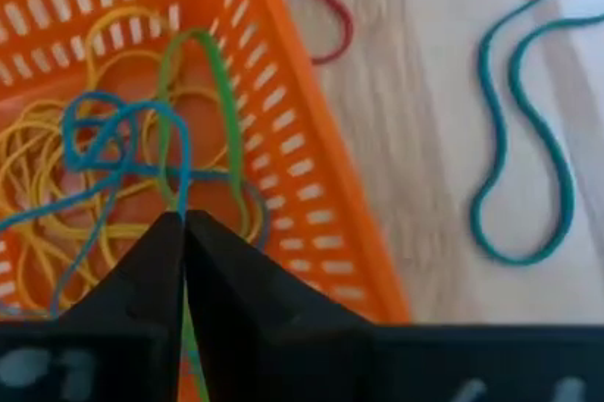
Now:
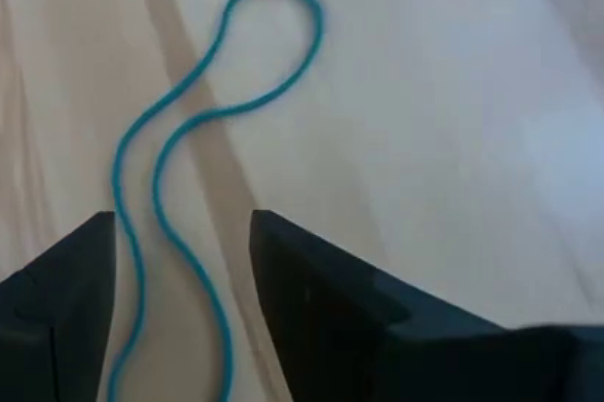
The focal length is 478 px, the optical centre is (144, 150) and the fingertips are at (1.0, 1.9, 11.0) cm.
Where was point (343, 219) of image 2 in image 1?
out of view
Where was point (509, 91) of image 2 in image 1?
out of view
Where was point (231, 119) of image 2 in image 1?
[576, 30]
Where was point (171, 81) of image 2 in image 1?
out of view
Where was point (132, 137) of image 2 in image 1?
[495, 32]
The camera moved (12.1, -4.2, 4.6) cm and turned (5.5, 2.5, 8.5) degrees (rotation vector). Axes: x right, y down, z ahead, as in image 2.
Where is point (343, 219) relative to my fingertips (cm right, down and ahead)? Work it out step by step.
In image 1: out of view, so can't triangulate
Depth ~ 13.3 cm
Right of the camera = (x - centre x) * depth / focal length = (343 - 144) * 13.3 / 478 = 5.5 cm
Down from the camera = (y - centre y) * depth / focal length = (219 - 150) * 13.3 / 478 = 1.9 cm
Offset = (right, down, depth) - fingertips = (5.5, 1.9, 13.3) - (1.0, 1.9, 11.0) = (4.5, 0.0, 2.3) cm
Would closing now pinch that exact spot? no
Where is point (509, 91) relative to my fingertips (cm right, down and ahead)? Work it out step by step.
In image 1: out of view, so can't triangulate
Depth ~ 14.0 cm
Right of the camera ~ 10.9 cm
Down from the camera ~ -1.8 cm
Offset = (right, down, depth) - fingertips = (10.9, -1.8, 14.0) - (1.0, 1.9, 11.0) = (9.9, -3.7, 3.0) cm
Would closing now pinch that exact spot? no
